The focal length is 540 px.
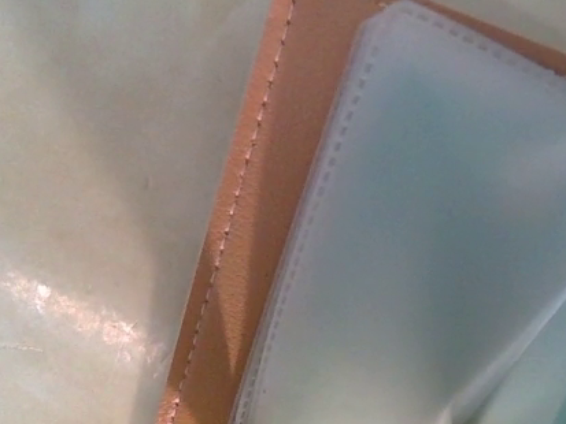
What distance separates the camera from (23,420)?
0.101 meters

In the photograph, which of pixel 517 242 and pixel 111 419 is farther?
pixel 111 419

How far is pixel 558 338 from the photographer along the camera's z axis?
0.267 ft

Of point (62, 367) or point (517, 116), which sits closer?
point (517, 116)

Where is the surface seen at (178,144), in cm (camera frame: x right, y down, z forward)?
(-1.7, -1.1, 9.2)

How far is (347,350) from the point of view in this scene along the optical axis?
3.28 inches

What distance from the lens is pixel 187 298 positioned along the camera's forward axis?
3.74 inches

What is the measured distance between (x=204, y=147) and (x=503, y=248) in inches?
1.99

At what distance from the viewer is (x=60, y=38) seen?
92 mm

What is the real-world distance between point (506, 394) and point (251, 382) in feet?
0.139

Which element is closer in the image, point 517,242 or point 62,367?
point 517,242

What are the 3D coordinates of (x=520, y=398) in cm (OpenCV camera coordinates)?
(3.9, 3.1, 8.3)

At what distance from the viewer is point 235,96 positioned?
9.0 centimetres

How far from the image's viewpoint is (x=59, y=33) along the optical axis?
9.2 centimetres

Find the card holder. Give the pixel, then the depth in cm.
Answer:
(240, 197), 9.0 cm

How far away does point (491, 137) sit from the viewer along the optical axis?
7.7cm

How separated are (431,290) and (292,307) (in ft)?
0.071
